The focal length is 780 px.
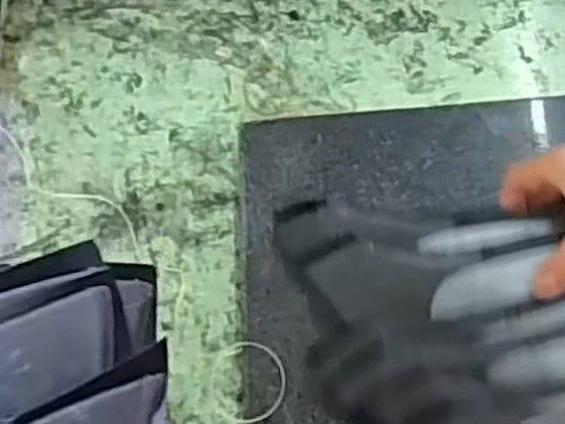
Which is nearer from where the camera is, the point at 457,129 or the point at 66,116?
the point at 457,129

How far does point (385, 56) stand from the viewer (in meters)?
0.637

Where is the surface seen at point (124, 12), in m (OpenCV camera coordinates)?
(-0.131, -0.171, 0.693)

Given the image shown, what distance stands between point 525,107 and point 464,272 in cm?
15.9

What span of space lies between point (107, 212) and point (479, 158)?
294 millimetres

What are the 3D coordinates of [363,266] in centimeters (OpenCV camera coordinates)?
(5.7, 3.7, 53.3)

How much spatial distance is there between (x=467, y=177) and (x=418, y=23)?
15.2 cm

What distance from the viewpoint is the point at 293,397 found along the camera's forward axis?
546 mm

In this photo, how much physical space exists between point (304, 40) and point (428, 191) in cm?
17.7

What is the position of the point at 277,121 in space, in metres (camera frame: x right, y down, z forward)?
(-0.002, -0.069, 0.600)

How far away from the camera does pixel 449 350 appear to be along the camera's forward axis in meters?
0.484

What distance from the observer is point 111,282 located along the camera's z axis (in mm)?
311

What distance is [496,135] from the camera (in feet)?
1.873

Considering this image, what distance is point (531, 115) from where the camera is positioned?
1.861ft

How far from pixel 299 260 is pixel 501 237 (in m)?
0.146

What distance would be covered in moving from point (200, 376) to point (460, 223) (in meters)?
0.226

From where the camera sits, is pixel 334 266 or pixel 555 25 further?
pixel 555 25

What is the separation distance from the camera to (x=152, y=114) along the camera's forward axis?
65.9cm

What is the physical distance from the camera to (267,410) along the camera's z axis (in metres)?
0.545

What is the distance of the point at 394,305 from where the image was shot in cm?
52.2
